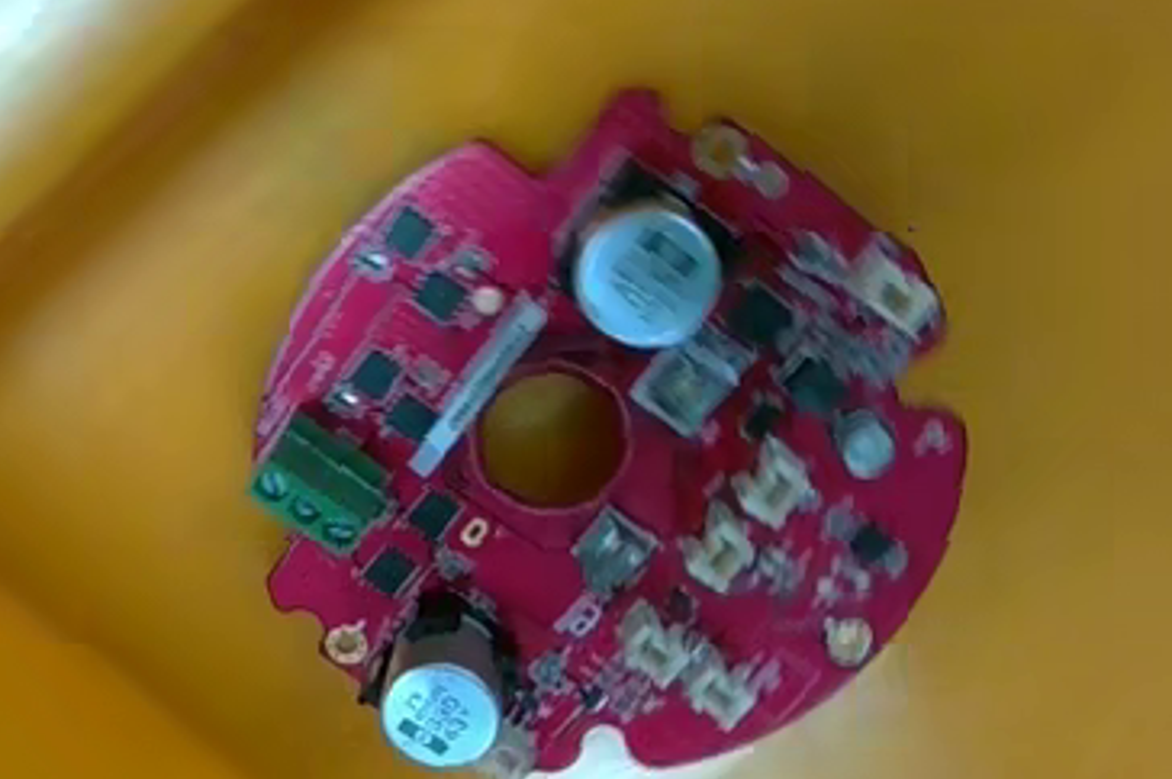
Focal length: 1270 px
The circuit board is approximately 3.2 inches in width.
